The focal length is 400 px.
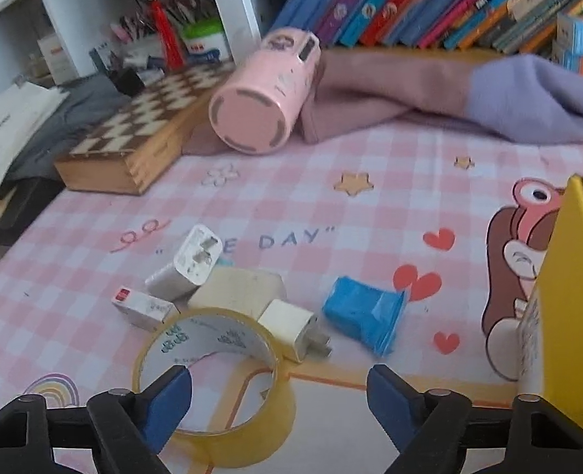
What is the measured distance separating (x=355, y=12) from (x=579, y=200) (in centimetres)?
46.1

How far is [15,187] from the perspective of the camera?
0.502 metres

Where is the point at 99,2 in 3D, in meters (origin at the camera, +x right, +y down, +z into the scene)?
(-0.398, -0.513, 0.701)

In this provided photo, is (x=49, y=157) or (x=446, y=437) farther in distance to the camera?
(x=49, y=157)

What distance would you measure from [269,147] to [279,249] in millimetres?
142

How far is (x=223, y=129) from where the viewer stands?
0.413 metres

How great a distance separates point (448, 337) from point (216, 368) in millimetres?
150

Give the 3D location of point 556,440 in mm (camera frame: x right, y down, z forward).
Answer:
(57, 41, 65)

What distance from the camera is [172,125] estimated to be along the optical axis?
0.451 m

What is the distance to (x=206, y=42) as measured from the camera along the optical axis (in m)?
0.591

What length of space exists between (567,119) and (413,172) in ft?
0.646

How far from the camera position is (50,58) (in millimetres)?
737

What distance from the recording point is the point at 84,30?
0.688m

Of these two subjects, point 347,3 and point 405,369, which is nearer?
point 405,369

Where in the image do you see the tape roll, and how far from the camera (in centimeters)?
[215, 381], 24.5 centimeters

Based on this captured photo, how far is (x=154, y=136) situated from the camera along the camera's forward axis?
0.426 meters

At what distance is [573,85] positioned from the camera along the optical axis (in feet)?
1.166

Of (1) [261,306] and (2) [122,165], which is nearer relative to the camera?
(1) [261,306]
